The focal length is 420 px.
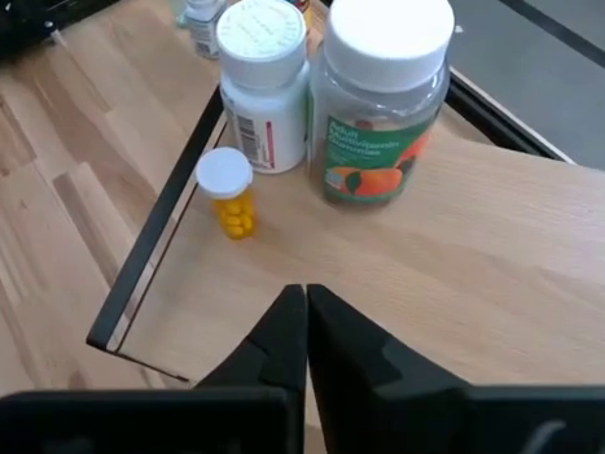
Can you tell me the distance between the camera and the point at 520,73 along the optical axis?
5.393 feet

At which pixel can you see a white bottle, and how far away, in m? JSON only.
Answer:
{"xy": [262, 79], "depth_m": 0.201}

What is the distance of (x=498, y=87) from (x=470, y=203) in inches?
61.51

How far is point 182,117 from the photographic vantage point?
19.09 inches

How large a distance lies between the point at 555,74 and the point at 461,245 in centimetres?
172.4

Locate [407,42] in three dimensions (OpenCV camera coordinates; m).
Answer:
(0.040, -0.071, 0.165)

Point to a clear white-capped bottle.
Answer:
[385, 91]

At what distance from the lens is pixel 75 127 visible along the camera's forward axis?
0.480 metres

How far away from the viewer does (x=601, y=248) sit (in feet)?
0.831

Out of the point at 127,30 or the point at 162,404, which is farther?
the point at 127,30

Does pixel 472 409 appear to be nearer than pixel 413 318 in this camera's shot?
Yes

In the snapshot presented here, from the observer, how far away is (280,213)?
0.865ft

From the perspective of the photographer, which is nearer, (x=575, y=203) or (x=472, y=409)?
(x=472, y=409)

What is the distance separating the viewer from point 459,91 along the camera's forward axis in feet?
1.536

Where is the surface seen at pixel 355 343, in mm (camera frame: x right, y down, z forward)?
(9, 20, 72)

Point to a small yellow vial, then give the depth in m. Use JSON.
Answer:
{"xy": [229, 190], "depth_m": 0.201}

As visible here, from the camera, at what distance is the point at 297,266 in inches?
9.81

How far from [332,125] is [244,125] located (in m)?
0.058

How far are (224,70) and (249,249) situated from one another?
103 millimetres

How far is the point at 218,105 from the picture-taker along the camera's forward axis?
255 millimetres
